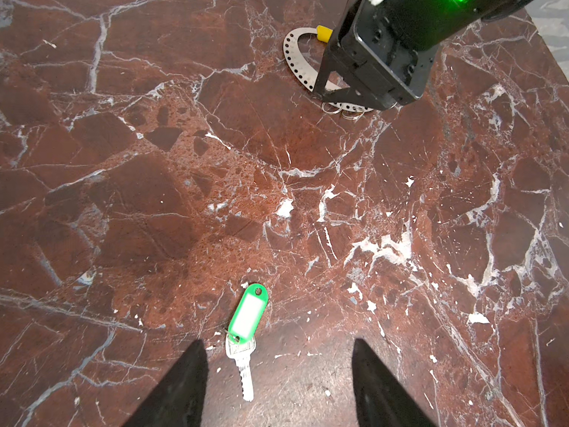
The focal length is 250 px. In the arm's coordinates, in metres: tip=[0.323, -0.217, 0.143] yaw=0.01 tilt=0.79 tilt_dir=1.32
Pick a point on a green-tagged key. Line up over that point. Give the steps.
Green-tagged key: at (254, 301)
Going straight down, the gripper lands at: (238, 319)
Error right in the picture ≈ 0.012 m
Error up in the picture ≈ 0.013 m
Picture right, in the arm's axes = (cos(yaw), sin(yaw)) = (cos(0.01), sin(0.01)) = (1.000, 0.010)
Picture up, in the arm's axes = (-sin(yaw), cos(yaw)) = (-0.010, 1.000)
Move = error right · picture right + error up · picture up = 0.012 · (1.000, 0.010) + 0.013 · (-0.010, 1.000) = (0.012, 0.013) m
Goal = tip + move = (0.323, -0.217) + (0.012, 0.013) = (0.335, -0.204) m
Distance to move = √(0.012² + 0.013²) = 0.018 m
Already lined up (within 0.02 m)? 0.018 < 0.02, so yes
